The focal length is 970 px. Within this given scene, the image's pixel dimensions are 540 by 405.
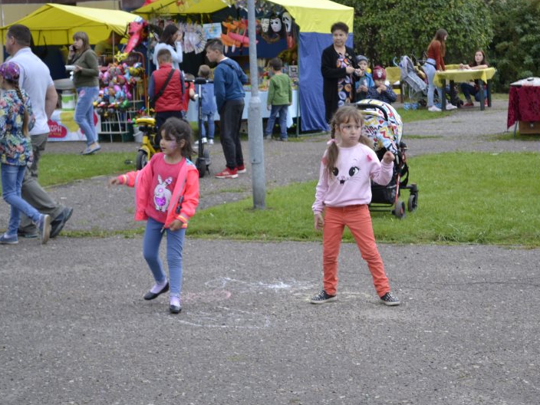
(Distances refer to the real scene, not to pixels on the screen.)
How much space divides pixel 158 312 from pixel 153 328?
426 millimetres

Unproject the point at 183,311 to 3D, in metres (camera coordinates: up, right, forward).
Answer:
(-0.75, -0.60, 6.71)

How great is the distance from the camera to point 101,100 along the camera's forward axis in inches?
732

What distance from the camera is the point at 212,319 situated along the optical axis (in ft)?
21.2

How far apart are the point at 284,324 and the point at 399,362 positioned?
1.06m

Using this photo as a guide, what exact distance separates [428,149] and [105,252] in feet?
26.4

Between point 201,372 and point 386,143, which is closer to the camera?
point 201,372

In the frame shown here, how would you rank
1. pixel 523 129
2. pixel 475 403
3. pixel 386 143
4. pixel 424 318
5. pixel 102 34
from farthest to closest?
pixel 102 34 → pixel 523 129 → pixel 386 143 → pixel 424 318 → pixel 475 403

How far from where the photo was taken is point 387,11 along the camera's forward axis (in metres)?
27.6

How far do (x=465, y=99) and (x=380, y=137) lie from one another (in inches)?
721

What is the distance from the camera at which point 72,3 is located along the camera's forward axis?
38.6 metres

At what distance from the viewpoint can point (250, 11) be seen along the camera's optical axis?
1037 cm

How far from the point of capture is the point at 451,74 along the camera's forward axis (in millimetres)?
22753

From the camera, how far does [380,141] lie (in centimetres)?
966

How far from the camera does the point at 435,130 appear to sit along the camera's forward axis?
18.9 metres

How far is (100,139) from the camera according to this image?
1961 centimetres

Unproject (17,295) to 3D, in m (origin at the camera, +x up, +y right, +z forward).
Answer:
(-0.70, -1.90, 7.28)

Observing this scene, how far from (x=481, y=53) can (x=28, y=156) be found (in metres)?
16.4

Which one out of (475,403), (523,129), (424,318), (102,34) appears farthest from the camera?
(102,34)

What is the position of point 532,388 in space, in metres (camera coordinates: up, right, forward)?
(-0.95, 1.35, 4.96)

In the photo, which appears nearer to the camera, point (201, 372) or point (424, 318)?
point (201, 372)

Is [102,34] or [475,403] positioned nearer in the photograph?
[475,403]

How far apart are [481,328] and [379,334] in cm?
65
